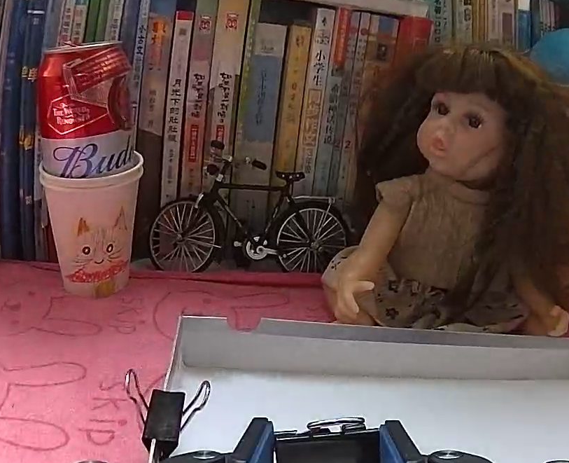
Question: depth from camera for the black binder clip at (327, 458)
A rough figure will do.
Answer: About 5 in.

Question: depth from camera for the white tray at (404, 355)
A rough figure will do.
Answer: About 12 in.

Question: depth from camera for the spot at pixel (388, 119)
A rough figure will do.
Answer: About 15 in.

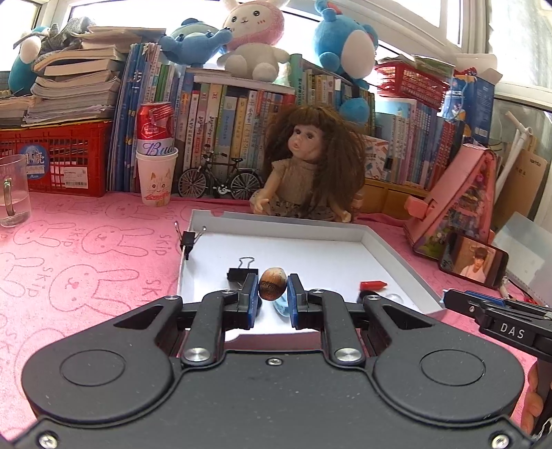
Question: depth from camera for the pink rabbit-print cloth at (86, 262)
A rough figure will do.
Answer: About 10 in.

Question: depth from camera for the long-haired brown doll at (310, 172)
A rough figure will do.
Answer: About 18 in.

Question: depth from camera for the spot at pixel (180, 214)
A rough figure will do.
Answer: About 17 in.

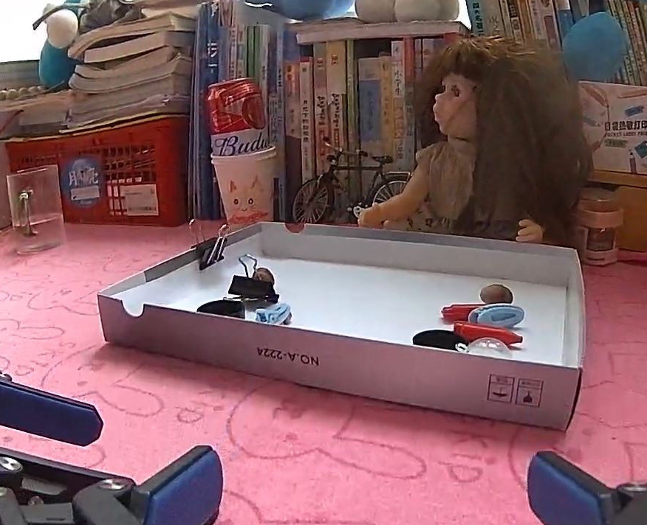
Question: depth from camera for the spot at pixel (295, 92)
A rough figure will do.
Answer: About 27 in.

Question: depth from camera for the spot at pixel (204, 0)
A rough figure will do.
Answer: About 27 in.

Question: depth from camera for the spot at pixel (578, 229)
A rough figure will do.
Answer: About 20 in.

